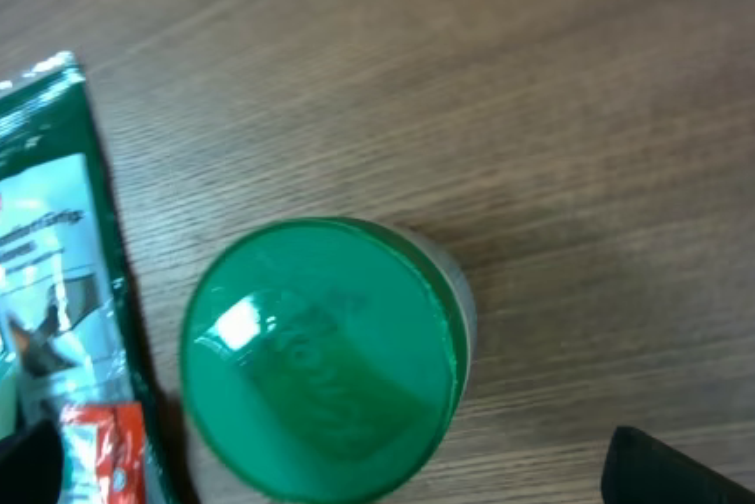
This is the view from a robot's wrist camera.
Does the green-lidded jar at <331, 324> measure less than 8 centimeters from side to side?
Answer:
Yes.
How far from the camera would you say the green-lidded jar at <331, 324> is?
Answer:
4.8 inches.
